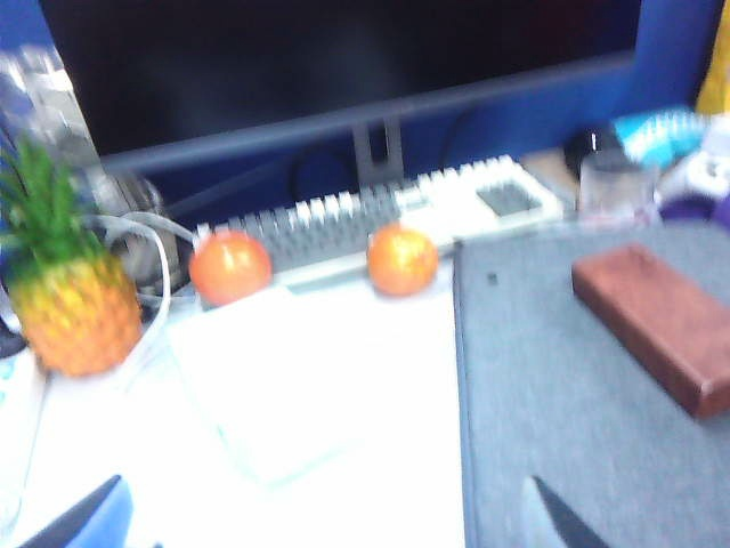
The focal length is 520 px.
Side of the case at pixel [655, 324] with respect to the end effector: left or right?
right

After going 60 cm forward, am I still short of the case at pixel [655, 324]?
no

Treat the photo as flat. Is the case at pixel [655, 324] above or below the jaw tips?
above

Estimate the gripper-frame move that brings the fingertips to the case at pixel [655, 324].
right 20.7 cm, then down 13.1 cm, then forward 24.5 cm

